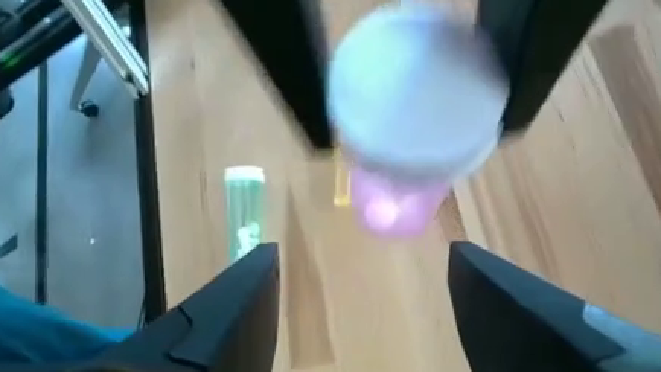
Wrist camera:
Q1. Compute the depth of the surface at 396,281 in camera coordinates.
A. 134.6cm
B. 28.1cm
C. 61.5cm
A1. B

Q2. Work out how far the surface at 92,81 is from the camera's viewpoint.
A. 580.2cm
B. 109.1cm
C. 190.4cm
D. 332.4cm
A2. C

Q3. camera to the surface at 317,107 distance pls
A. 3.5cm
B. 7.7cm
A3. B

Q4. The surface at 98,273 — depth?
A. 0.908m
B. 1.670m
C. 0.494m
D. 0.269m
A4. B

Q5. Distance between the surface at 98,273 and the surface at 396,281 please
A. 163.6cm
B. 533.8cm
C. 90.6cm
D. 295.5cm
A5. A

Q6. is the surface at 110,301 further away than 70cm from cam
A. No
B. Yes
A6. B

